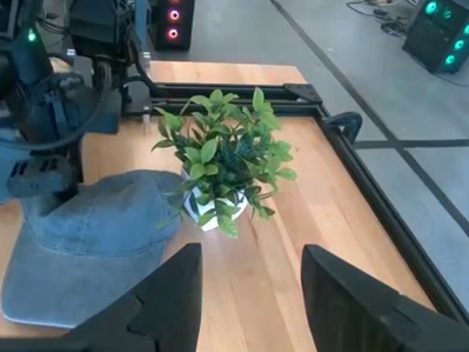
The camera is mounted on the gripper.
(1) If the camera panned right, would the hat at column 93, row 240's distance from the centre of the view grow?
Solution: Yes
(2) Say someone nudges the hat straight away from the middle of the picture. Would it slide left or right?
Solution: Left
